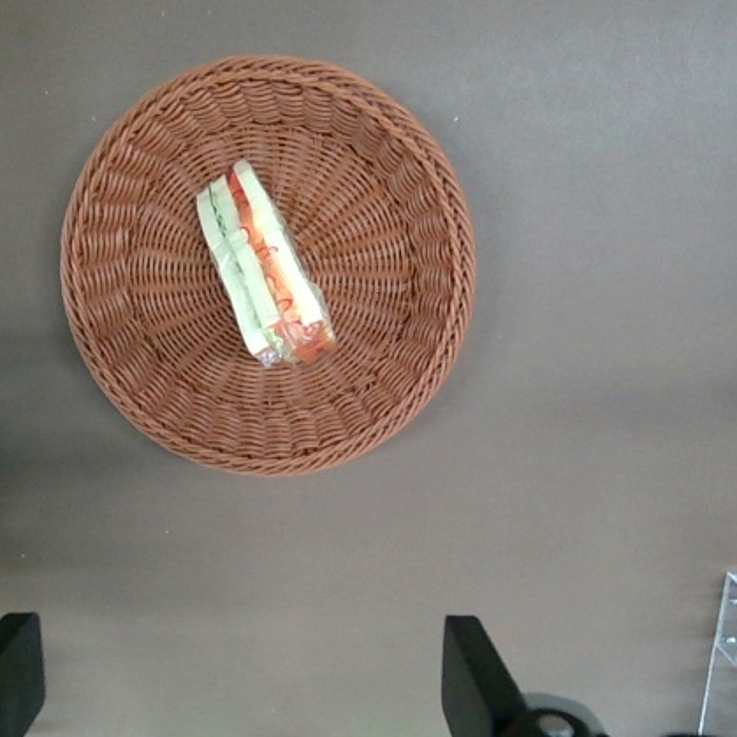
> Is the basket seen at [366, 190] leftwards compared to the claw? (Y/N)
N
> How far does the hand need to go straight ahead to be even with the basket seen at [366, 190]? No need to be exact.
~37 centimeters
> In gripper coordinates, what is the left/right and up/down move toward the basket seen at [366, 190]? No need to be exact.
right 6 centimeters and up 15 centimeters
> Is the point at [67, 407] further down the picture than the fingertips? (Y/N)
N
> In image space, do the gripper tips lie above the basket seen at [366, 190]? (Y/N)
N
